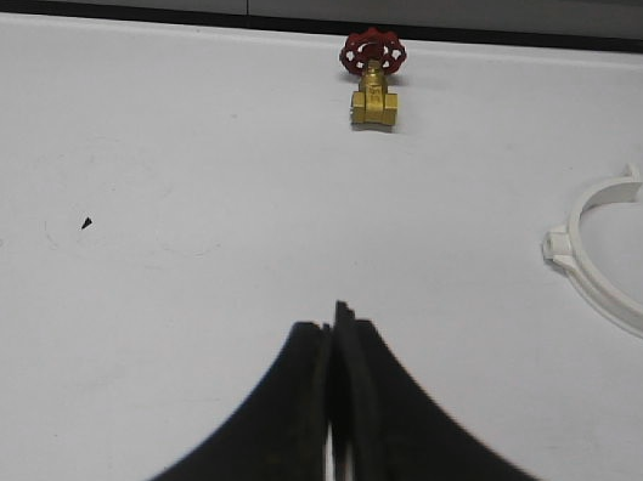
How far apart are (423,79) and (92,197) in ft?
0.92

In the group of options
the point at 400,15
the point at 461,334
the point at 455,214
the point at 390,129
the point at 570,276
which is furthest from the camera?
the point at 400,15

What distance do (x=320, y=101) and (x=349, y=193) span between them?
0.330 feet

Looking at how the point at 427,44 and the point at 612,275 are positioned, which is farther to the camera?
the point at 427,44

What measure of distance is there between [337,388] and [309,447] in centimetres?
3.4

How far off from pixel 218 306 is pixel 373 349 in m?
0.26

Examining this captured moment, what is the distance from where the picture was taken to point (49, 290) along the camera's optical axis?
356 mm

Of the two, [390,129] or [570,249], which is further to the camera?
[390,129]

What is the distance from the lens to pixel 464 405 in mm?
327

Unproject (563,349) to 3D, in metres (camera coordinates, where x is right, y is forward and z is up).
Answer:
(0.142, 0.352, -0.064)

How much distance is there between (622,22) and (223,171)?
381 millimetres

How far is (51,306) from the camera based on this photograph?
34.9cm

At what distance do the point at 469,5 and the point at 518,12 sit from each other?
0.04m

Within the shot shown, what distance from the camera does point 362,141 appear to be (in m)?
0.45

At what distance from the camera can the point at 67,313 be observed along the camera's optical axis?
34.7cm

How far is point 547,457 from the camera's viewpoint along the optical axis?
1.025ft

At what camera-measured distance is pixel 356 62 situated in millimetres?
481

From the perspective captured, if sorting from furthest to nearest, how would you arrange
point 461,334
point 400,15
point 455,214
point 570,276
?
point 400,15, point 455,214, point 570,276, point 461,334

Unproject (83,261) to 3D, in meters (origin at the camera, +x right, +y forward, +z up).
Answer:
(-0.146, 0.370, -0.013)

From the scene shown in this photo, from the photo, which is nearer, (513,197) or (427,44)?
(513,197)

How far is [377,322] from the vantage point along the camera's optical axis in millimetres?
355

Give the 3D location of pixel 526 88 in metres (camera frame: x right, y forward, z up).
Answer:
(0.174, 0.502, 0.129)

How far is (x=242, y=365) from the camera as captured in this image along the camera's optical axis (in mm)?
334
